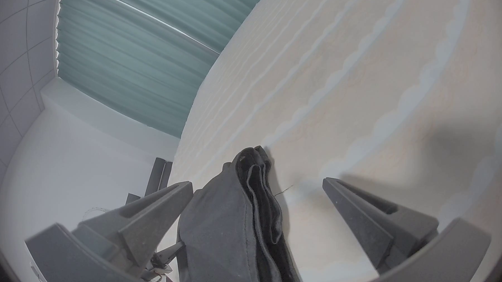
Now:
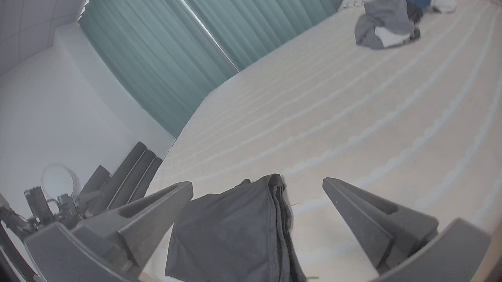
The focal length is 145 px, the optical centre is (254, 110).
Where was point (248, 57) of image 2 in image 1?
[224, 36]
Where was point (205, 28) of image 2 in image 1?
[171, 26]
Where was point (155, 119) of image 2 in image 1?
[163, 131]
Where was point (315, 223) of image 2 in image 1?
[292, 227]
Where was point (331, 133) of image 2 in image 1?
[301, 80]
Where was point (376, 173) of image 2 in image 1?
[382, 125]
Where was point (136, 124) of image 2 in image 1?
[147, 143]
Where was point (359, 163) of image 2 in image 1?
[349, 115]
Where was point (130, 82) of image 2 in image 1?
[126, 106]
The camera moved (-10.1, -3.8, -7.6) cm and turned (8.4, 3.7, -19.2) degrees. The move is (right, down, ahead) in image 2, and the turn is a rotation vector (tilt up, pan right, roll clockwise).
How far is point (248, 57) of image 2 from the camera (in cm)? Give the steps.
In image 1: (224, 36)
Lens distortion: too large to triangulate
Depth: about 158.5 cm
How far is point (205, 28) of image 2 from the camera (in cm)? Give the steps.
In image 1: (171, 26)
Lens distortion: too large to triangulate
Depth: about 141.4 cm
